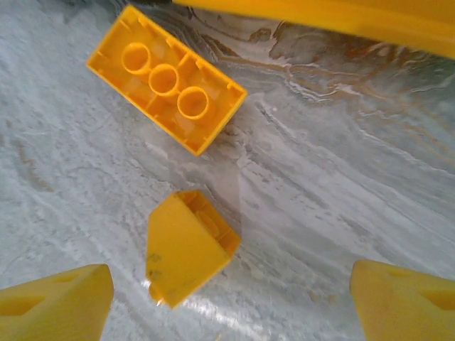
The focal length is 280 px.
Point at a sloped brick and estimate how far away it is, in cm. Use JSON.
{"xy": [186, 245], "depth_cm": 9.7}
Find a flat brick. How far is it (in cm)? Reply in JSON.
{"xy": [167, 89], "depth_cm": 11.5}
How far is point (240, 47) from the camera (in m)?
0.13
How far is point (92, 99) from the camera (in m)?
0.14
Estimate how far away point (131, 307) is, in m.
0.13
